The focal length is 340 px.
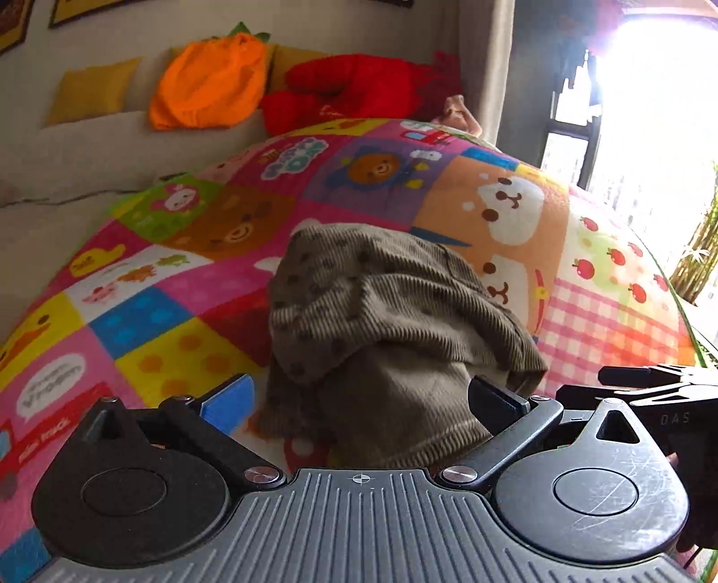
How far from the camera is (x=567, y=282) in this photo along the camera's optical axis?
0.344 meters

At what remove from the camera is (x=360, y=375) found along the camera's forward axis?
0.198m

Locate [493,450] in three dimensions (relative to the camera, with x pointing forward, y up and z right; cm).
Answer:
(7.2, -3.7, 3.2)

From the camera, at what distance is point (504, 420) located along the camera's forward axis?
0.101m

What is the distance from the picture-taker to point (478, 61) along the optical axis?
70.5 cm

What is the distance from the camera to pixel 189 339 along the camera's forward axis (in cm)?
27.0

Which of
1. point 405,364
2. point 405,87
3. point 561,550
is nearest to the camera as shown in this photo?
point 561,550

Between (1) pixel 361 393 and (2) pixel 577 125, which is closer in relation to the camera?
(1) pixel 361 393

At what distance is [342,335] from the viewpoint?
20.4cm

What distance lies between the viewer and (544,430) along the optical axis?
0.252ft

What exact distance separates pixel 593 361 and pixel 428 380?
0.732ft

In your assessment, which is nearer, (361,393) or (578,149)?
(361,393)

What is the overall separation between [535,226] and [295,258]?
31.3 centimetres

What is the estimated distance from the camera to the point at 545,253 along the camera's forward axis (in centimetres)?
37.0

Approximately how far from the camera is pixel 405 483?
0.060 meters

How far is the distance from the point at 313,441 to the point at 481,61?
36.98 inches

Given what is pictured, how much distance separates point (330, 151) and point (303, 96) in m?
0.476

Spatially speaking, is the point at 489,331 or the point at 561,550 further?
the point at 489,331

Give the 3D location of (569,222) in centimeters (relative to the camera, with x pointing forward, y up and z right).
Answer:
(39.4, 10.4, 29.0)

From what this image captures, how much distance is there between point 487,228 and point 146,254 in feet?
1.649

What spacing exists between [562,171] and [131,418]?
3407 millimetres

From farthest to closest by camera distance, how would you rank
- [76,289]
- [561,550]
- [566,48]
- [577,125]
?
1. [577,125]
2. [566,48]
3. [76,289]
4. [561,550]

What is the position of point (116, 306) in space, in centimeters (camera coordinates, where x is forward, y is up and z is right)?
(30.0, -1.0, -26.7)
